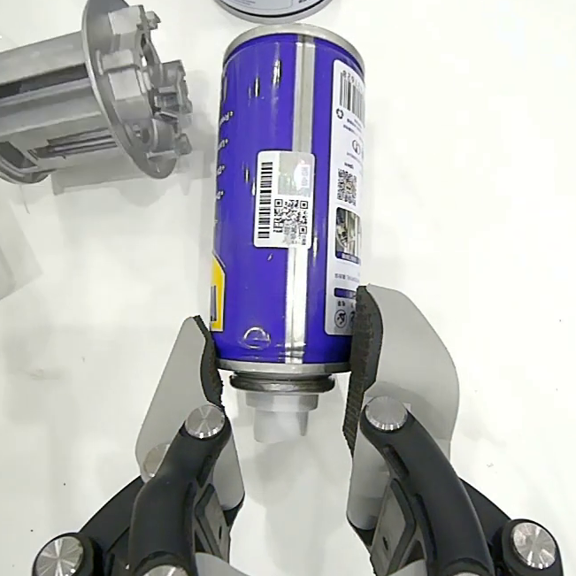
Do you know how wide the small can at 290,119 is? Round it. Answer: roughly 4 centimetres
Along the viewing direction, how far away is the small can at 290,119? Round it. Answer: roughly 11 centimetres
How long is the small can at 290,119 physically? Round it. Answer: roughly 11 centimetres
